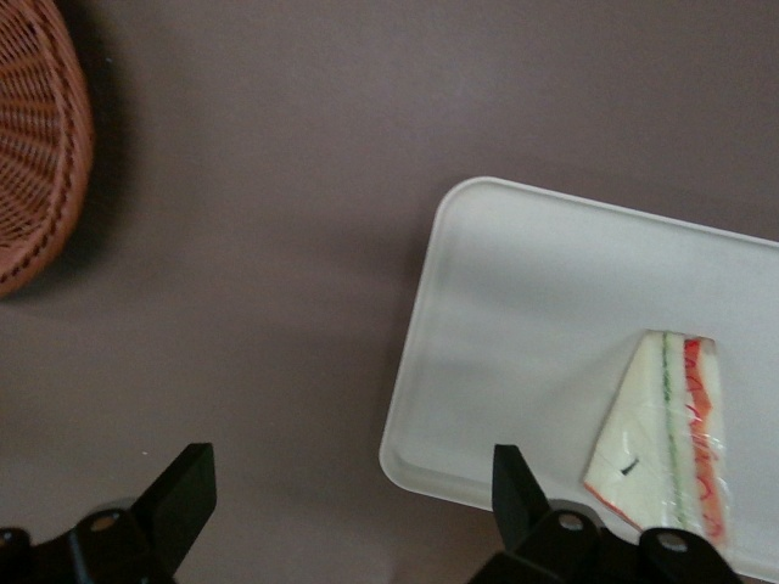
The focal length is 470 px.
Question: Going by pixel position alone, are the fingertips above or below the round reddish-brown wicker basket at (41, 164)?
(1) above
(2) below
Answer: 2

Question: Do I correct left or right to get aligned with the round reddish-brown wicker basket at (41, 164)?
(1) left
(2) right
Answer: 1

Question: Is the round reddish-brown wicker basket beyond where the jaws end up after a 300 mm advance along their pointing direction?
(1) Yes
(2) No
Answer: 2

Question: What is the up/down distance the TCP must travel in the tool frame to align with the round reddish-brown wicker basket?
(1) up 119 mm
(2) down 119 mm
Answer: 1

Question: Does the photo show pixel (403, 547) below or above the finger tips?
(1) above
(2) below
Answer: 2

